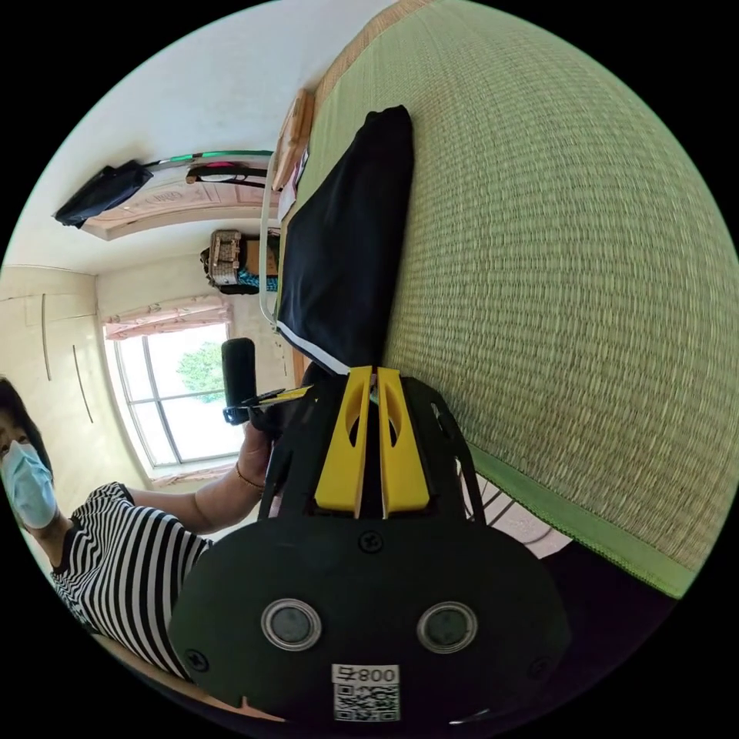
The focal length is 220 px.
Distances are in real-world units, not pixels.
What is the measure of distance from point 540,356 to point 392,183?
0.755 ft

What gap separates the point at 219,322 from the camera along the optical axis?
2992mm

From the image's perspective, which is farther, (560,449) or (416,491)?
(560,449)

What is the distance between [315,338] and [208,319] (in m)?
3.77

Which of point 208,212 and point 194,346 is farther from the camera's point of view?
point 194,346

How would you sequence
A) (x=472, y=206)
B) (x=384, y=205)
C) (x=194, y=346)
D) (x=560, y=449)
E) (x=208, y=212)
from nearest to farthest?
(x=560, y=449) → (x=472, y=206) → (x=384, y=205) → (x=208, y=212) → (x=194, y=346)

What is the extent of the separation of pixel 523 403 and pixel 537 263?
8.7 centimetres

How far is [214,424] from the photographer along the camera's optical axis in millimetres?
3664

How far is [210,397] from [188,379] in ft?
1.83

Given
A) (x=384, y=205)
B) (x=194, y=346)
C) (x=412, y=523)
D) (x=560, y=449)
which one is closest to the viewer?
(x=412, y=523)

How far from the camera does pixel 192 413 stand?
11.048 feet

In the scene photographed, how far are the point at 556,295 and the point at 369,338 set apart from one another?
185 millimetres

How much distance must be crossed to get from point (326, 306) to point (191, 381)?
14.422ft

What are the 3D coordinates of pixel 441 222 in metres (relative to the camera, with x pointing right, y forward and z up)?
(0.062, 0.160, 0.138)

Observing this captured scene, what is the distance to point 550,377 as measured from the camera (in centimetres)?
9.9

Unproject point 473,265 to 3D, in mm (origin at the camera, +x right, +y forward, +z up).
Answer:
(76, 140, 83)

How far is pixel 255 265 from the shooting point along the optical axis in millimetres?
2402

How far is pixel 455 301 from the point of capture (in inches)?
6.29

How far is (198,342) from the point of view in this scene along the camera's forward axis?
9.899 feet

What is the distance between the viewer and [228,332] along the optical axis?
316.6 cm

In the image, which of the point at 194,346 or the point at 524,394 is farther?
the point at 194,346

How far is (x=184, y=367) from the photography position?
3.03 meters

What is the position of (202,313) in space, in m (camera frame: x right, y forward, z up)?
(-2.773, 2.801, 1.008)
